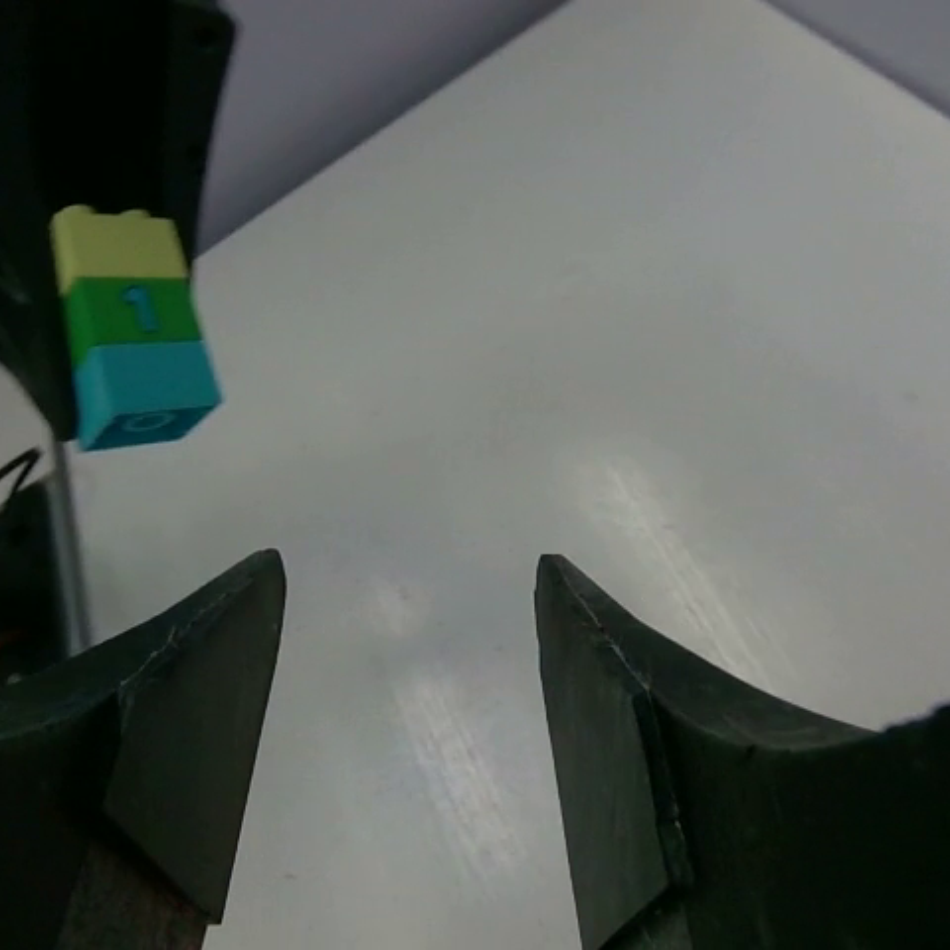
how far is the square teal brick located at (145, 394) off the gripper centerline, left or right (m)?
Left by 0.072 m
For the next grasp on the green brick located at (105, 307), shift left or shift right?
Left
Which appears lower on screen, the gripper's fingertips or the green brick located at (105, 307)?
The gripper's fingertips
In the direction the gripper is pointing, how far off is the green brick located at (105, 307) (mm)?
Approximately 81 mm
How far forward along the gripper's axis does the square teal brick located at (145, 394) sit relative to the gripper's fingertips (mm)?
Approximately 64 mm
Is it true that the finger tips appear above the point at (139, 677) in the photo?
Yes
